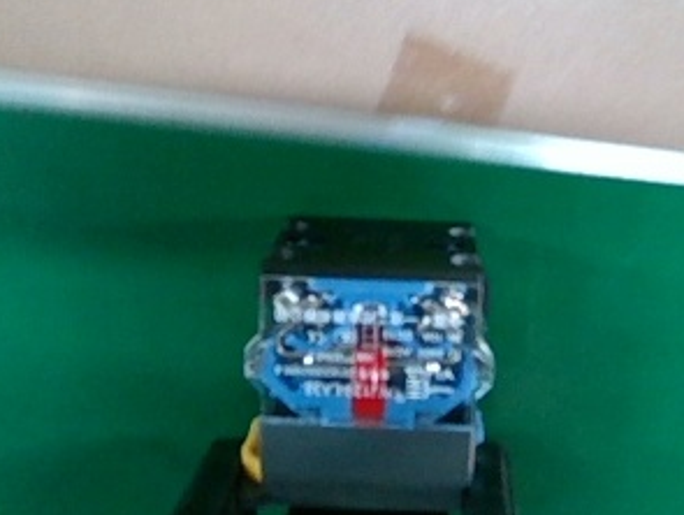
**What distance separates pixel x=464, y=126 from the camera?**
approx. 22.1 cm

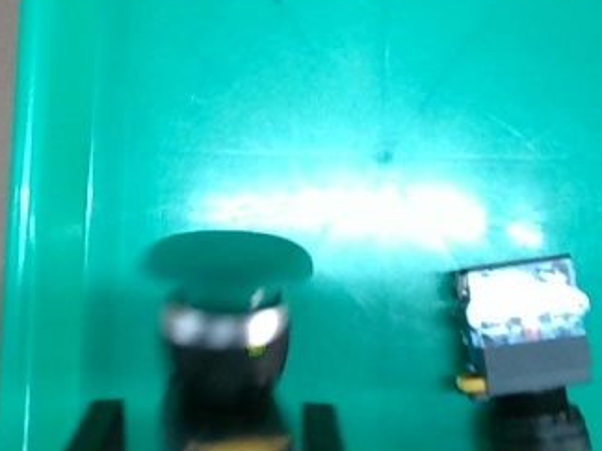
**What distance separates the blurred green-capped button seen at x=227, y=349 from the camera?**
approx. 16.6 cm

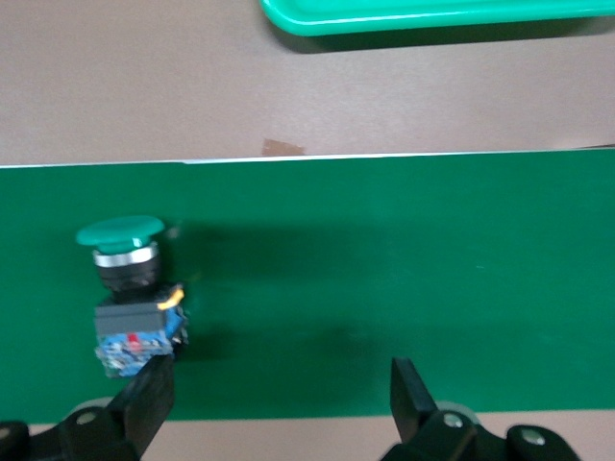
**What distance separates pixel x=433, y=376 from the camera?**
approx. 20.8 cm

